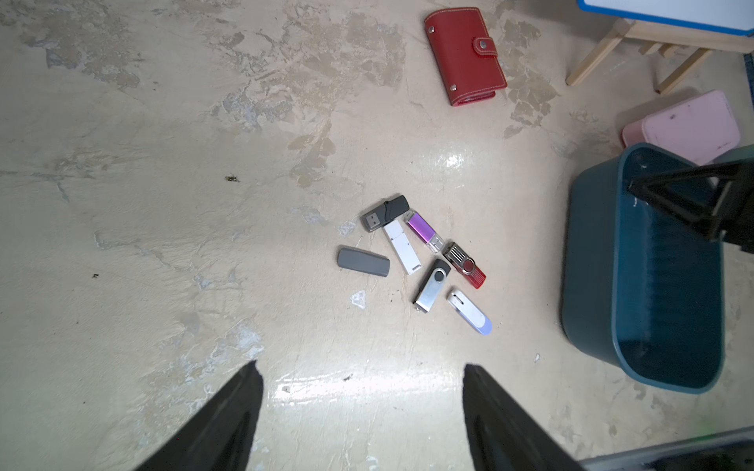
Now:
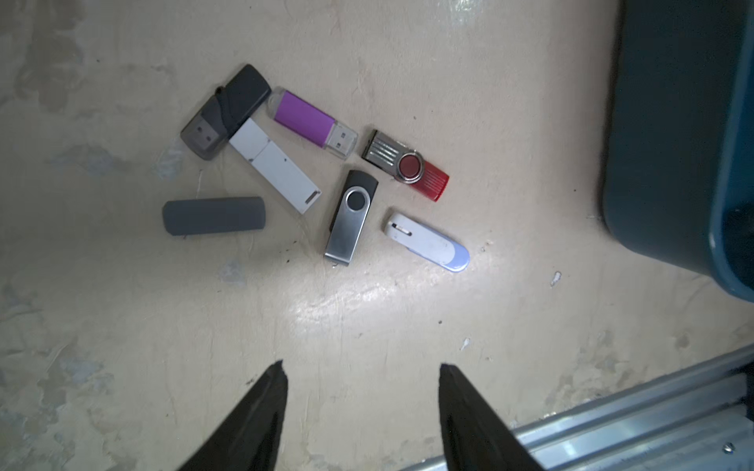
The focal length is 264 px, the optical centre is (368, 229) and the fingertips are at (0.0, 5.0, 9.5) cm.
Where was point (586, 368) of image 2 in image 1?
[555, 433]
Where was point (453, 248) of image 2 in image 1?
[484, 319]
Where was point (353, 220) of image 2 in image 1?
[435, 286]
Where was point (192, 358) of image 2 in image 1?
[317, 349]
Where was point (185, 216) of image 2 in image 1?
[347, 257]
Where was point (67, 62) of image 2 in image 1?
[318, 168]
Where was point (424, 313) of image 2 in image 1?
[460, 358]
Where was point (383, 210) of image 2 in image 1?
[448, 287]
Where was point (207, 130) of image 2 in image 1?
[375, 218]
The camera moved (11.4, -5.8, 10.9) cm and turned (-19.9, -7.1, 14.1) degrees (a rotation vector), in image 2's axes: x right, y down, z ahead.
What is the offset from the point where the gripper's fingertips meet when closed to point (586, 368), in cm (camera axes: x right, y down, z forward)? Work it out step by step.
Match in image 1: (555, 433)
Lens distortion: small, but non-square pixels can throw off triangulation
Depth ≈ 21.5 cm
Right of the camera ≈ 17.9 cm
Down from the camera ≈ 10.6 cm
Offset = (right, down, depth) − fingertips = (17.9, 10.6, 21.5) − (0.0, 5.0, 9.5) = (17.9, 5.6, 12.0) cm
Between the fingers? no
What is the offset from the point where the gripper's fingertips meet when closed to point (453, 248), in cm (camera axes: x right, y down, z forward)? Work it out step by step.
Match in image 1: (484, 319)
Lens distortion: small
Corrected for the turn = (484, 319) rotated by (19.9, 7.1, -14.1) degrees = (528, 192)
Disparity in x = 528 − 453 = 75 px
Pixels from centre = 528 − 368 = 160 px
Depth = (focal length × move right − pixels from centre × move ahead) ÷ disparity = (264 × 11.4 − 160 × 10.9) ÷ 75 = (3009.6 − 1744) ÷ 75 = 1265.6 ÷ 75 = 16.9 cm
Right of the camera = (x − centre x) × depth ÷ focal length = (453 − 368) × 16.9 ÷ 264 = 5.4 cm
Down from the camera = (y − centre y) × depth ÷ focal length = (248 − 229) × 16.9 ÷ 264 = 1.2 cm
Offset = (right, down, depth) − fingertips = (5.4, 1.2, 16.9) − (0.0, 5.0, 9.5) = (5.4, -3.8, 7.4) cm
Between the fingers? no
